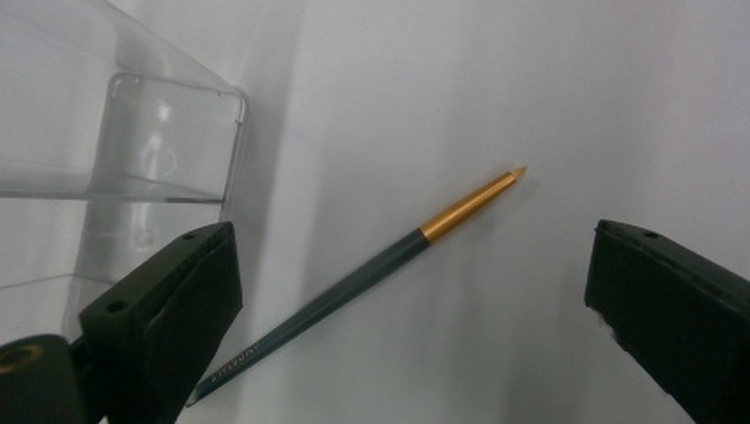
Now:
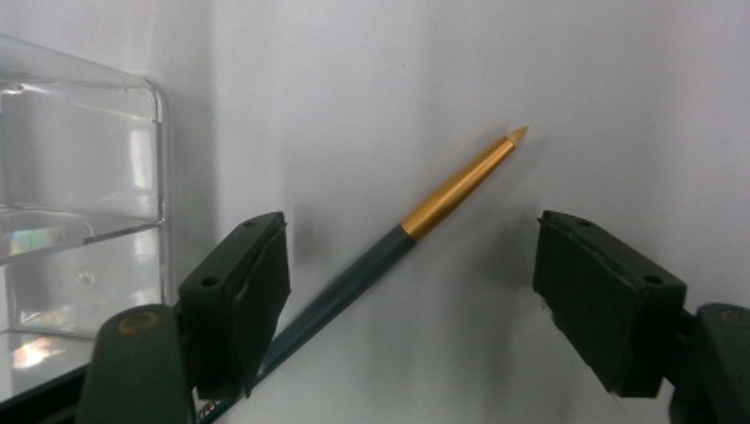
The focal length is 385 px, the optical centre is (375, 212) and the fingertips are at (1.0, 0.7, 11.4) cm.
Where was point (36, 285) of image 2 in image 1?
[105, 236]
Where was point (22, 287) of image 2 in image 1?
[93, 236]
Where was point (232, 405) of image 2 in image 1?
[247, 368]
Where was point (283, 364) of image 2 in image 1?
[285, 345]
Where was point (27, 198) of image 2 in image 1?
[118, 165]
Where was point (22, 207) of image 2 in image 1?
[111, 172]
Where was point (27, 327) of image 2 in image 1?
[87, 273]
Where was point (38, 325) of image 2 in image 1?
[96, 273]
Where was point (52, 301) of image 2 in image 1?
[115, 252]
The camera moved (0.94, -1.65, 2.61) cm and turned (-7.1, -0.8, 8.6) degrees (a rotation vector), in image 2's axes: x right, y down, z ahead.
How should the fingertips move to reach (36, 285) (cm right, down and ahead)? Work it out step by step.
Same point in image 1: (105, 236)
Lens distortion: small
Without the rotation = (105, 236) rotated by (7.1, 0.8, -8.6) degrees = (118, 228)
Disparity in x = 118 − 36 = 82 px
Pixels from centre = 118 − 375 = -257 px
Depth = (focal length × move right − pixels from centre × move ahead) ÷ disparity = (385 × 0.94 − (-257) × 2.61) ÷ 82 = (361.9 − (-670.77)) ÷ 82 = 1032.67 ÷ 82 = 12.6 cm
Right of the camera = (x − centre x) × depth ÷ focal length = (36 − 375) × 12.6 ÷ 385 = -11.1 cm
Down from the camera = (y − centre y) × depth ÷ focal length = (285 − 212) × 12.6 ÷ 385 = 2.4 cm
Offset = (right, down, depth) − fingertips = (-11.1, 2.4, 12.6) − (1.0, 0.7, 11.4) = (-12.1, 1.7, 1.2) cm
If I closed now, would that point be between the fingertips? no
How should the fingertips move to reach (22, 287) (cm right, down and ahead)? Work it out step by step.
Same point in image 1: (93, 236)
Lens distortion: small
Without the rotation = (93, 236) rotated by (7.1, 0.8, -8.6) degrees = (106, 229)
Disparity in x = 106 − 22 = 84 px
Pixels from centre = 106 − 375 = -269 px
Depth = (focal length × move right − pixels from centre × move ahead) ÷ disparity = (385 × 0.94 − (-269) × 2.61) ÷ 84 = (361.9 − (-702.09)) ÷ 84 = 1063.99 ÷ 84 = 12.7 cm
Right of the camera ≈ -11.8 cm
Down from the camera ≈ 2.5 cm
Offset = (right, down, depth) − fingertips = (-11.8, 2.5, 12.7) − (1.0, 0.7, 11.4) = (-12.8, 1.8, 1.3) cm
If I closed now, would that point be between the fingertips? no
